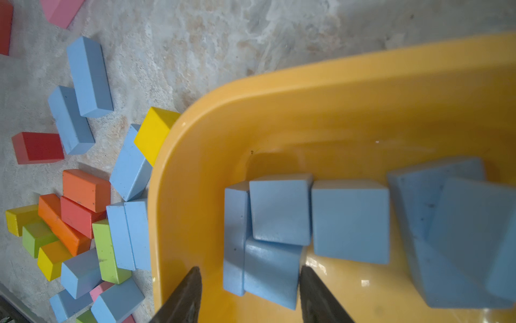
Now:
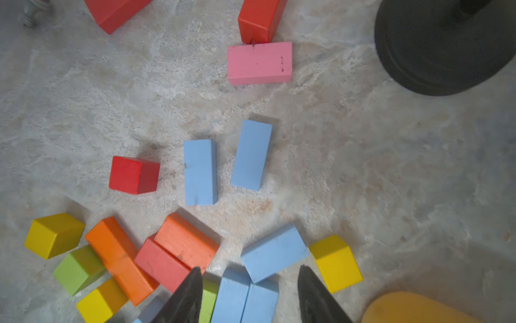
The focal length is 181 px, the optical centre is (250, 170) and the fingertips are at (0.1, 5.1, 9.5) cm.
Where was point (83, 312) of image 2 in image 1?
[42, 269]
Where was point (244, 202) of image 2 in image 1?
[110, 130]
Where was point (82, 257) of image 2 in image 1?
[32, 228]
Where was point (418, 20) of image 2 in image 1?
out of view
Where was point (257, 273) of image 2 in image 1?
[123, 191]
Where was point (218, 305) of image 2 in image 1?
[112, 233]
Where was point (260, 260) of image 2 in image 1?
[120, 174]
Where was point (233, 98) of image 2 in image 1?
[71, 40]
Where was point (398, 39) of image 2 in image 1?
out of view
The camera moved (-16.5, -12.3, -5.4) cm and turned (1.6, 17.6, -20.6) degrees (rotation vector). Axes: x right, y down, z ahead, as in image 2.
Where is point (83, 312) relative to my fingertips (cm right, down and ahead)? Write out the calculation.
Same point in image 1: (42, 269)
Lens distortion: small
Corrected for the turn = (42, 269) rotated by (-1.6, -17.6, 20.6) degrees = (-226, 196)
Parallax in x = -226 - 83 = -309 px
Pixels from centre = -226 - 250 = -476 px
Depth = (focal length * move right - pixels from centre * move ahead) / parallax = (181 * (-16.5) - (-476) * (-5.4)) / (-309) = (-2986.5 - 2570.4) / (-309) = -5556.9 / (-309) = 18.0 cm
Right of the camera ≈ -16.7 cm
Down from the camera ≈ 13.2 cm
From the fingertips = (right, down, depth) - fingertips = (-16.7, 13.2, 18.0) - (0.1, 5.1, 9.5) = (-16.8, 8.1, 8.5) cm
Would closing now pinch that exact spot? no
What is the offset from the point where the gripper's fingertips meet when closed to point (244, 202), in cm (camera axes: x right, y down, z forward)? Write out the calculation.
Same point in image 1: (110, 130)
Lens distortion: small
Corrected for the turn = (110, 130) rotated by (-1.6, -17.6, 20.6) degrees = (28, 47)
Parallax in x = 28 - 244 = -216 px
Pixels from centre = 28 - 250 = -222 px
Depth = (focal length * move right - pixels from centre * move ahead) / parallax = (181 * (-16.5) - (-222) * (-5.4)) / (-216) = (-2986.5 - 1198.8) / (-216) = -4185.3 / (-216) = 19.4 cm
Right of the camera ≈ -0.6 cm
Down from the camera ≈ 3.2 cm
From the fingertips = (right, down, depth) - fingertips = (-0.6, 3.2, 19.4) - (0.1, 5.1, 9.5) = (-0.7, -1.9, 9.9) cm
Would closing now pinch that exact spot? no
